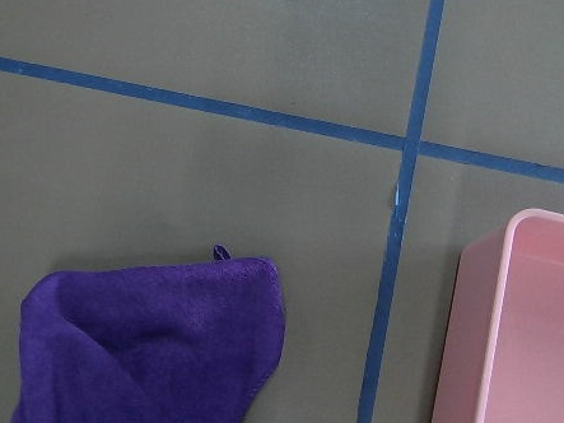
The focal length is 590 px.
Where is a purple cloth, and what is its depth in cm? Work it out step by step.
Pixel: (145, 362)
Opposite edges: (21, 362), (276, 362)
Apparent size = 276 - 21 = 255 px
Physical size ≈ 15.8 cm
Distance = focal length × physical size / apparent size = 590 × 15.8 / 255 = 36.6 cm
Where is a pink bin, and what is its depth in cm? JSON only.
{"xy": [553, 381], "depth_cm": 38.0}
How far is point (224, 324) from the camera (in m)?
0.390
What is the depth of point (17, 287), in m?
0.406
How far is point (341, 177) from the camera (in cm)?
41.4
